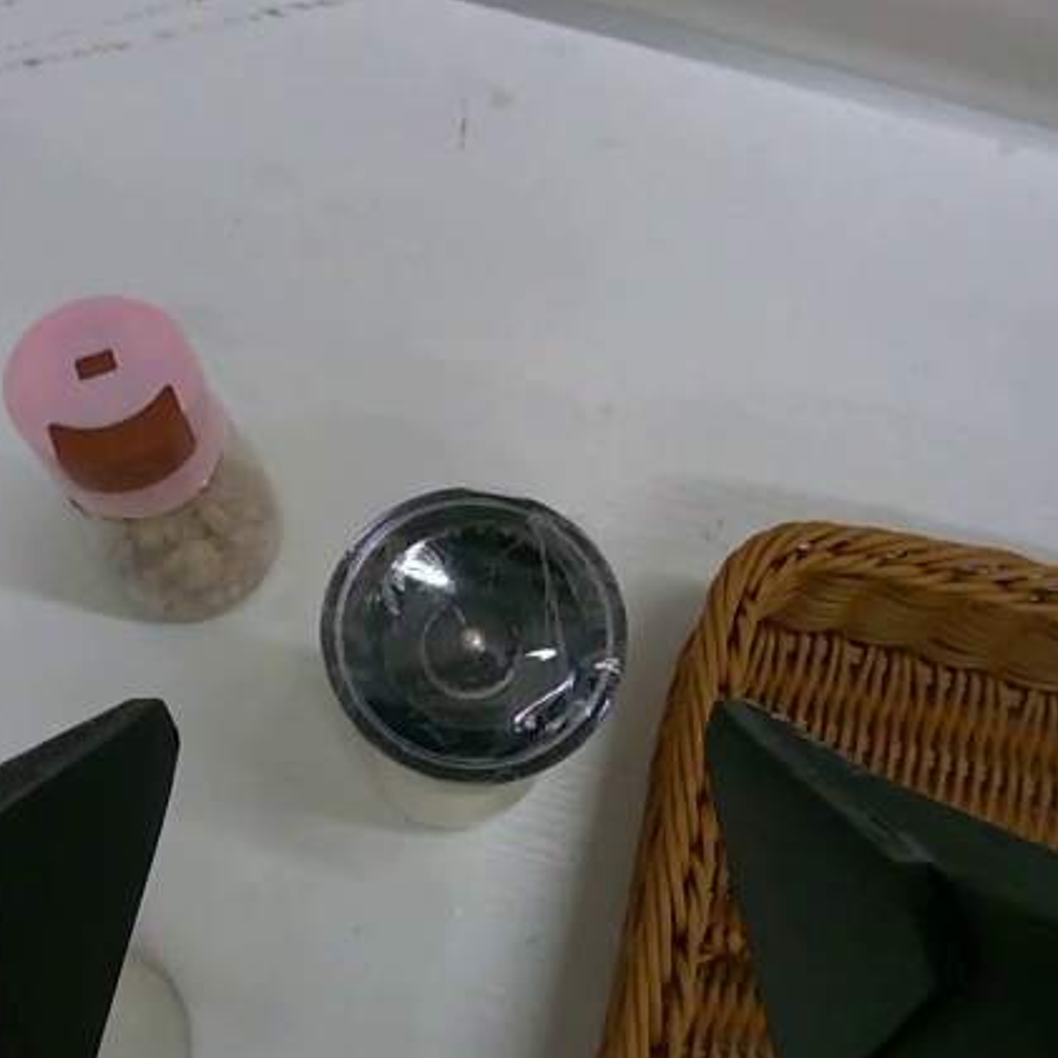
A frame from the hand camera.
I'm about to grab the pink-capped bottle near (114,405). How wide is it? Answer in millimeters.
roughly 45 millimeters
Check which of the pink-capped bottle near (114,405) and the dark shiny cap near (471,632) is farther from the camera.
The pink-capped bottle is farther.
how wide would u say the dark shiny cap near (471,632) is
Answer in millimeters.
Maybe 61 millimeters.
